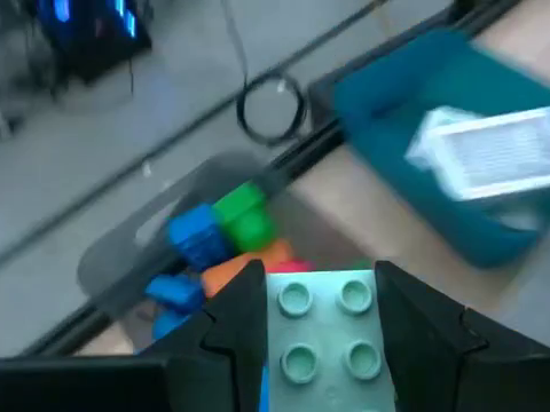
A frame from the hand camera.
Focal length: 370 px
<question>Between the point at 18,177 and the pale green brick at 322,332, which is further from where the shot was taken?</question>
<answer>the point at 18,177</answer>
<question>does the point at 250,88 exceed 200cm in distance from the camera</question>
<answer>no</answer>
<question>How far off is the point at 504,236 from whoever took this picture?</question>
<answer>21.7cm</answer>
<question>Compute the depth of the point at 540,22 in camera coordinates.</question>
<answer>40.3cm</answer>
